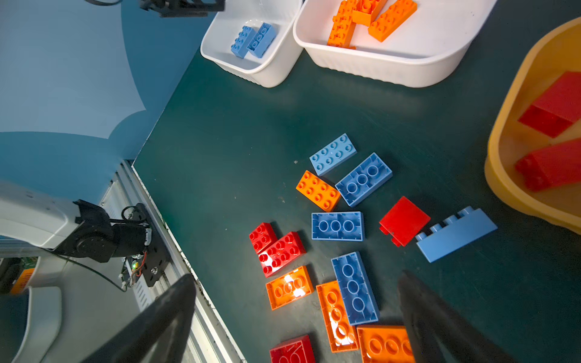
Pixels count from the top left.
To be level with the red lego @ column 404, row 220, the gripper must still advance 11.4 centimetres.
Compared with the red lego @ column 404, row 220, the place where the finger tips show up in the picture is lower.
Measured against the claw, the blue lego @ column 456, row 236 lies right.
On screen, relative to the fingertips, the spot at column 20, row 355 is lower.
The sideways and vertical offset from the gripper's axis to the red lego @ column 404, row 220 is 12.2 centimetres right and 5.1 centimetres down.
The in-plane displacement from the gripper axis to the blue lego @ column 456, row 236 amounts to 15.9 centimetres right and 4.9 centimetres down.
